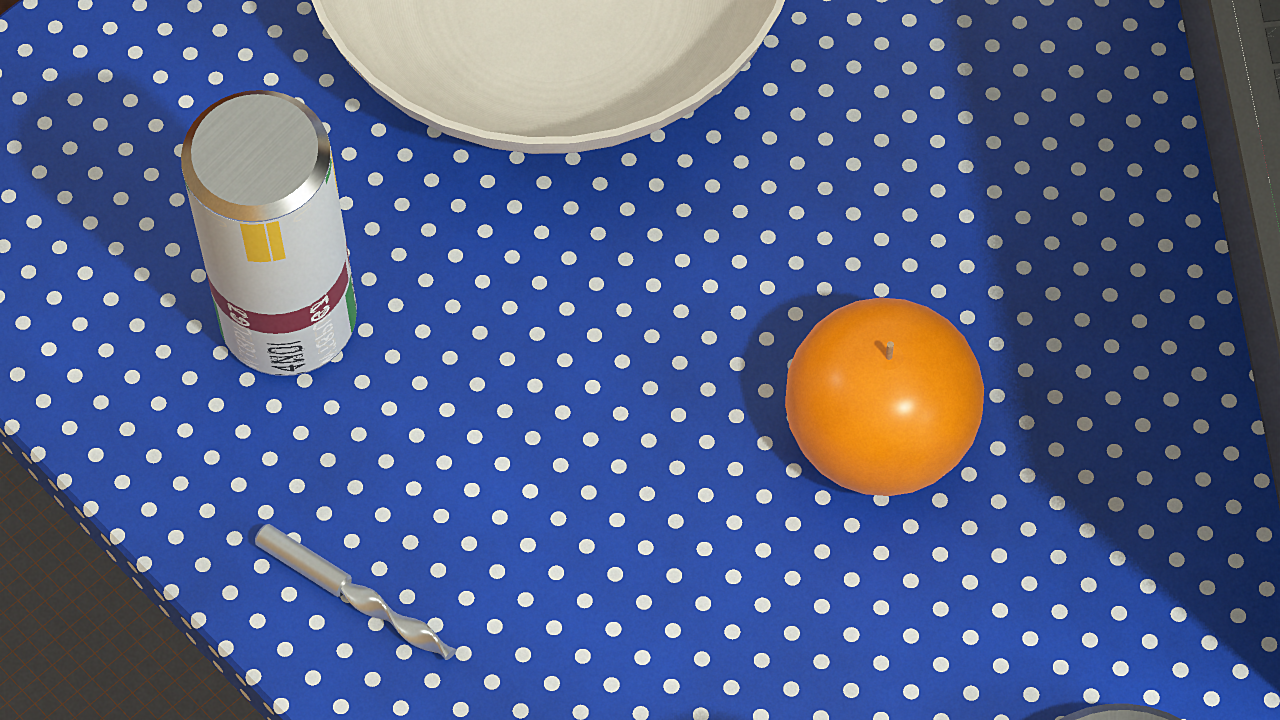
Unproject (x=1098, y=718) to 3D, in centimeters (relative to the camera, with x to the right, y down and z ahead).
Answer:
(16.3, 12.8, 137.7)

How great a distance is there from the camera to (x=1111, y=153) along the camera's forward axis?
1517 millimetres

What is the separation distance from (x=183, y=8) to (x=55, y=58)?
0.180ft

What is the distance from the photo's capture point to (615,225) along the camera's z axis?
1505 mm

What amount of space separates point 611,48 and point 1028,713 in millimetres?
319

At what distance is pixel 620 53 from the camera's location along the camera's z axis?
153.4cm

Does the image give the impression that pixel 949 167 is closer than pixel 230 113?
No

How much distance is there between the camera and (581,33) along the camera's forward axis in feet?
5.045

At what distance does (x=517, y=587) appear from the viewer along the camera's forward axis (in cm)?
143.9

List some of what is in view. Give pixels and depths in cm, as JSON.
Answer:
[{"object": "can", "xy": [271, 231], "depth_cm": 136.8}]

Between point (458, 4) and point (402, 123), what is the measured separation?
0.056 m

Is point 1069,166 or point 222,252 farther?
point 1069,166

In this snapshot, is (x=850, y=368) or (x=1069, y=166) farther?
(x=1069, y=166)

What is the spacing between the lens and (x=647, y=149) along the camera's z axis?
4.984ft

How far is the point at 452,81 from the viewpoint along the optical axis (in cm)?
152.4

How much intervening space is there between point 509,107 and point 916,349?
21.2 centimetres

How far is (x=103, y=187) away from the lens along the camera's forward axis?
151.4cm

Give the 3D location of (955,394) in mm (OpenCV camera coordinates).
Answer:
(115, 13, 1407)
